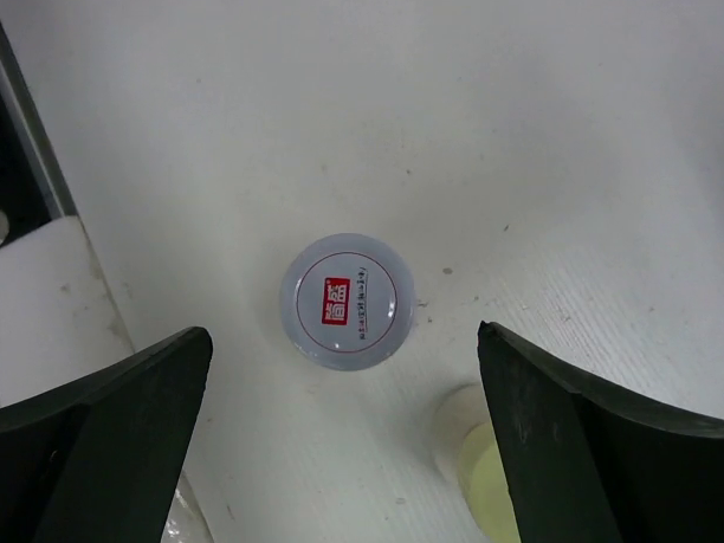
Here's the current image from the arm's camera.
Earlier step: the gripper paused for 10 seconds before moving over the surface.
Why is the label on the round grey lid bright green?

The label on the round lid is actually red, with white characters.

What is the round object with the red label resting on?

A pale, whitish surface

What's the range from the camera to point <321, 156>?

12.4 in or so.

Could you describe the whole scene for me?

The camera looks down at a pale, slightly dirty surface between two dark gripper fingers. A round greyish lid with a red label sits near the middle, and a pale yellow and whitish object is partly hidden behind the right finger. Along the left side there is a whitish item and a dark area with a metallic edge.

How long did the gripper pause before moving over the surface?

It paused for 10 seconds.

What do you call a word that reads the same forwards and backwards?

A palindrome

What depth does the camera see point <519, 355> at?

I'd say 4.4 in.

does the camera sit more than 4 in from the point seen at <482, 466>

yes

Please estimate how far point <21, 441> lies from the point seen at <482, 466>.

I'd say 6.2 in.

